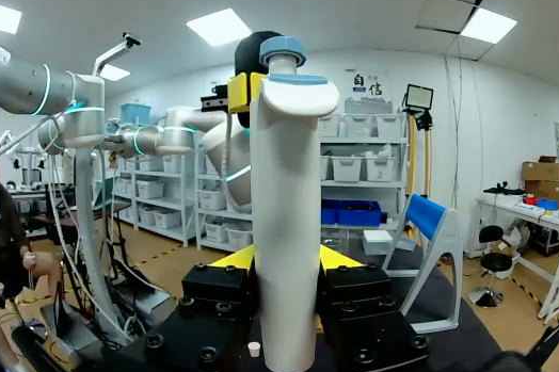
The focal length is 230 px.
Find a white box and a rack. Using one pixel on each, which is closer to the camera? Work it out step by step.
White box: pixel (346, 166), depth ≈ 203.9 cm
Rack: pixel (188, 209), depth ≈ 289.5 cm
Compare the depths: 203.9 < 289.5
Closer: white box
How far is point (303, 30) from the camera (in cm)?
226.8
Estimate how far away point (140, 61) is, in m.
2.67
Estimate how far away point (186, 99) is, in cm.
329.2
